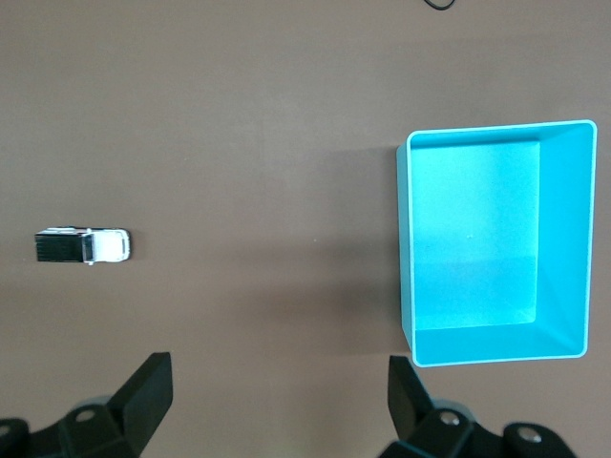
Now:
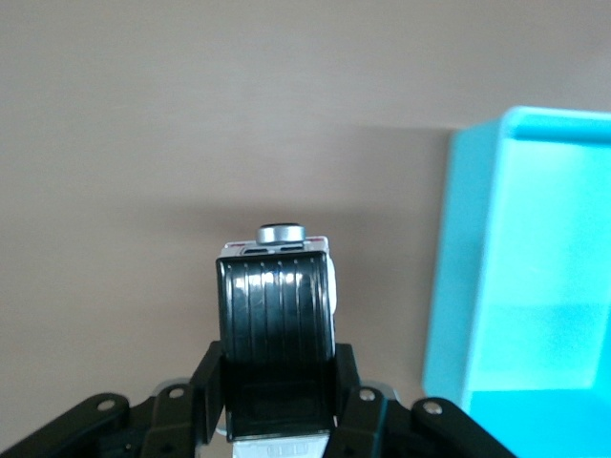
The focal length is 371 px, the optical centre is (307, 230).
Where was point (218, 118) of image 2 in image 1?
[247, 158]
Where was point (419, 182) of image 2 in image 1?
[379, 183]
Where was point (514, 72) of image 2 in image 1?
[434, 105]
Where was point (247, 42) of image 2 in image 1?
[260, 111]
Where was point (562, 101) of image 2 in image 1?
[472, 119]
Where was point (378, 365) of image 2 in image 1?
[368, 311]
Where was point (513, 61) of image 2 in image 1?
[432, 98]
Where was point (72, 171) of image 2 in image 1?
[166, 199]
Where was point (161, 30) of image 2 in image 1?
[211, 112]
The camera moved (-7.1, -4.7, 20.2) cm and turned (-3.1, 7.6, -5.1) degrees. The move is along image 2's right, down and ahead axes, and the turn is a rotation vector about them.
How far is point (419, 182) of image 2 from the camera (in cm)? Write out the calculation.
Same point in image 1: (379, 183)
Lens distortion: small
With the camera's turn undone = (379, 183) rotated by (3.1, -7.6, 5.1) degrees = (334, 168)
Shift in x = 334 − 419 = -85 px
Pixels from centre = 334 − 307 = 27 px
Depth = (focal length × move right − pixels from centre × move ahead) ÷ shift = (371 × (-7.1) − 27 × 20.2) ÷ (-85) = (-2634.1 − 545.4) ÷ (-85) = -3179.5 ÷ (-85) = 37.4 cm
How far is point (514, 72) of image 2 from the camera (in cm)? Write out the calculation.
Same point in image 1: (434, 105)
Lens distortion: small
With the camera's turn undone = (434, 105) rotated by (3.1, -7.6, 5.1) degrees = (394, 97)
Shift in x = 394 − 514 = -120 px
Pixels from centre = 394 − 307 = 87 px
Depth = (focal length × move right − pixels from centre × move ahead) ÷ shift = (371 × (-7.1) − 87 × 20.2) ÷ (-120) = (-2634.1 − 1757.4) ÷ (-120) = -4391.5 ÷ (-120) = 36.6 cm
